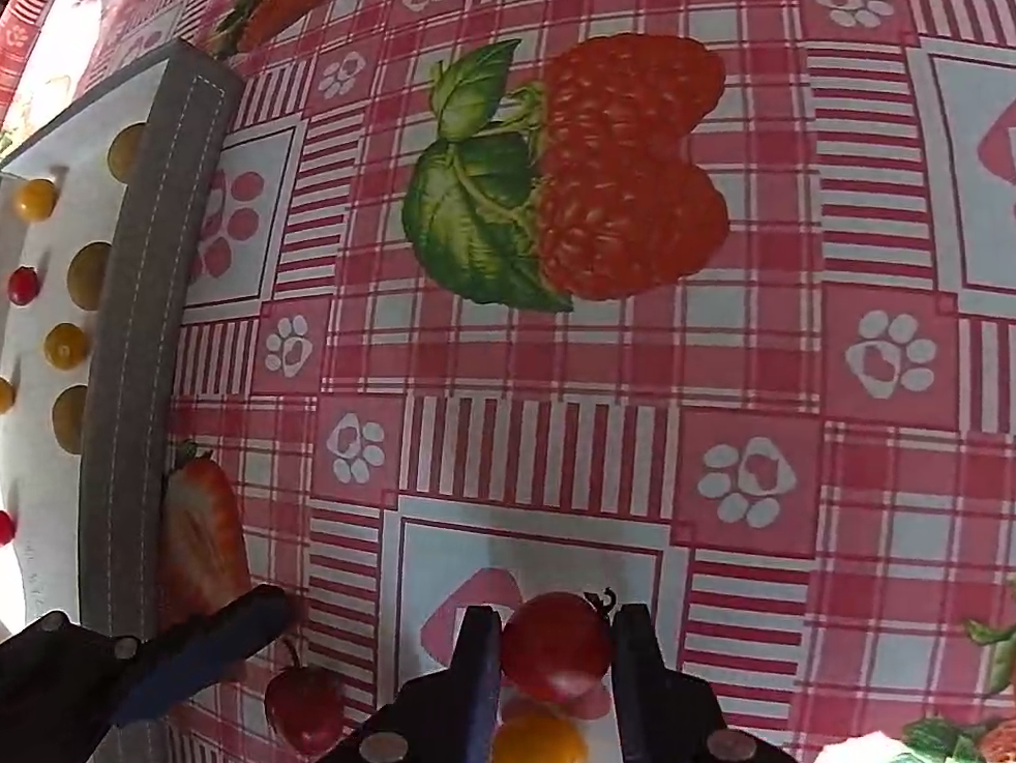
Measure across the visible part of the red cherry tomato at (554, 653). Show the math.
Actual size ≈ 2.2 cm
Edges: (543, 701), (570, 592)
Apparent size = √((570 − 543)² + (701 − 592)²) = 112 px
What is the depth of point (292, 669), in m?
0.15
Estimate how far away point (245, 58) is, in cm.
19.3
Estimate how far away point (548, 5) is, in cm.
14.6
